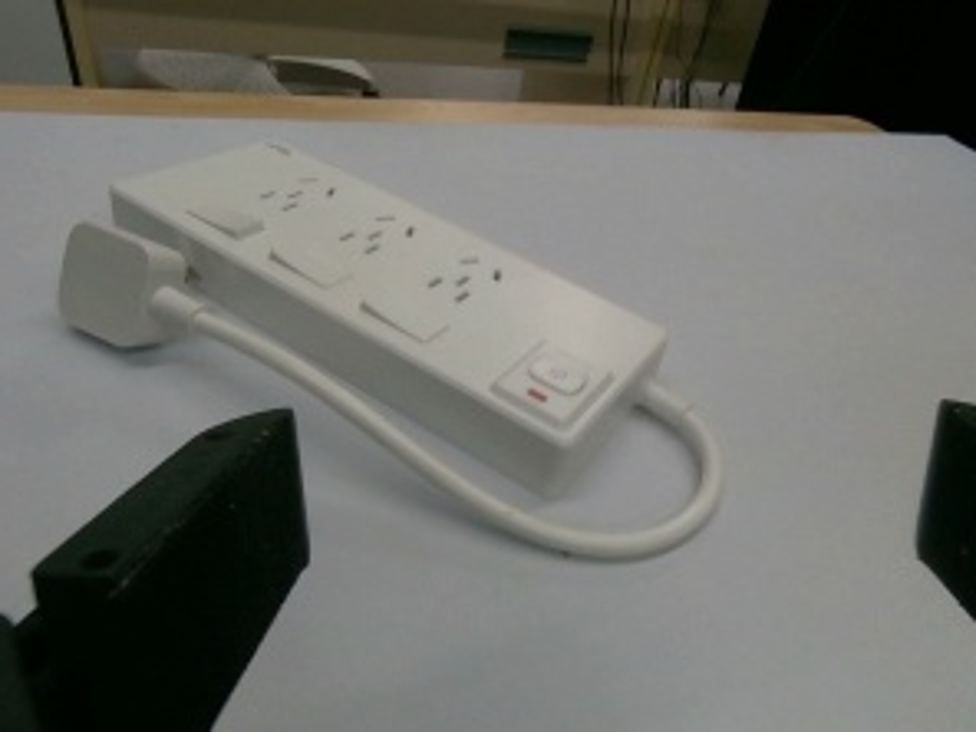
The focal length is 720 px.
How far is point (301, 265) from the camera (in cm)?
26.2
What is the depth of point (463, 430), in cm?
23.9
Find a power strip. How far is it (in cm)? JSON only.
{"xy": [483, 344], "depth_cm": 25.0}
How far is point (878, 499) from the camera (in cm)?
26.7
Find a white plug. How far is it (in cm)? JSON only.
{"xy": [117, 268], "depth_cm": 23.4}
